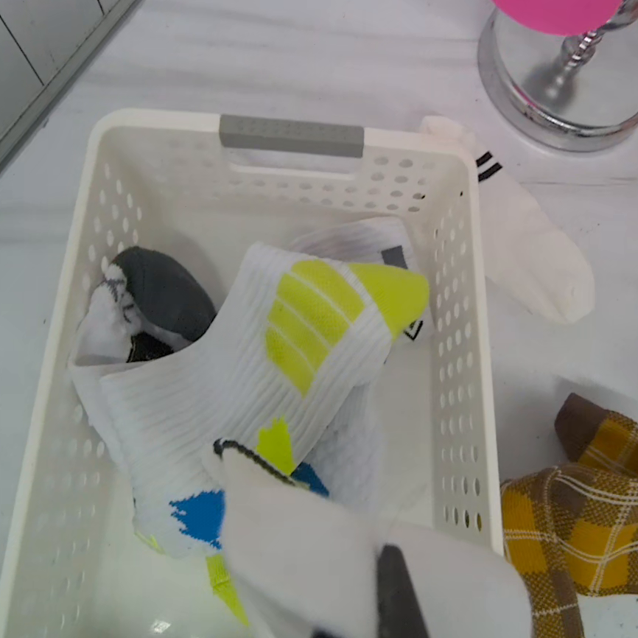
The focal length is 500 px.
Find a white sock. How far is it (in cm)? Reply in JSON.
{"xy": [303, 330], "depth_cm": 23.8}
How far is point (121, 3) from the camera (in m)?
0.40
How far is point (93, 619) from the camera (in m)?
0.26
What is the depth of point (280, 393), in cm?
24.0
